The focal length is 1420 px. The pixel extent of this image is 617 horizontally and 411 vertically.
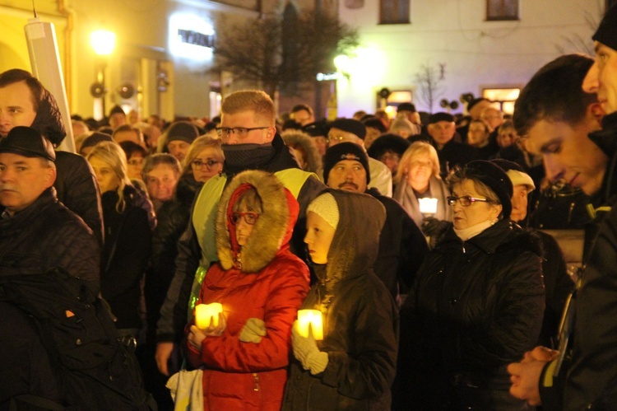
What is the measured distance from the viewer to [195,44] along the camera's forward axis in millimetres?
48521

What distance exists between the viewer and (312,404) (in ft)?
22.2

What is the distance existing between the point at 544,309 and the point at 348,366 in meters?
1.49

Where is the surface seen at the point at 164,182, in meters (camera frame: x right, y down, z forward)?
(-1.25, -0.20, 12.33)

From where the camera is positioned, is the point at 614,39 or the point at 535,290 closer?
the point at 614,39

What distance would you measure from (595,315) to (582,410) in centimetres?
27

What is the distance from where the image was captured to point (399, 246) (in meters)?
9.50

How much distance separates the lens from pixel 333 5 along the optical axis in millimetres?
59718

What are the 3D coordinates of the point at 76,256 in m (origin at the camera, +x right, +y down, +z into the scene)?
(-1.14, 0.25, 6.96)

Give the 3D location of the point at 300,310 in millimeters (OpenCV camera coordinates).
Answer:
(-37, 498, 6771)

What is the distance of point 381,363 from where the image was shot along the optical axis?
22.3 ft

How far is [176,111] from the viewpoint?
157 ft

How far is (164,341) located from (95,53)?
31.8m

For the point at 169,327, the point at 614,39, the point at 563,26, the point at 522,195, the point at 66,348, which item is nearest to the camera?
the point at 614,39

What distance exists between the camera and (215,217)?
7.84m

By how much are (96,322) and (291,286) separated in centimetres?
98

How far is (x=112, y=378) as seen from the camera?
22.4ft

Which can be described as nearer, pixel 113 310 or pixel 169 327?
pixel 169 327

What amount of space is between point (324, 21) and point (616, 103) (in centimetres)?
4912

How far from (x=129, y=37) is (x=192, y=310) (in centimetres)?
3634

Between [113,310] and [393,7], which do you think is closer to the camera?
[113,310]

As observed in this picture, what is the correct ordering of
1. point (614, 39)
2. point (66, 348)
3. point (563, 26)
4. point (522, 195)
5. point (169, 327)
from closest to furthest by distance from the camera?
1. point (614, 39)
2. point (66, 348)
3. point (169, 327)
4. point (522, 195)
5. point (563, 26)

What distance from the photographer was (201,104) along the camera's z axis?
164ft
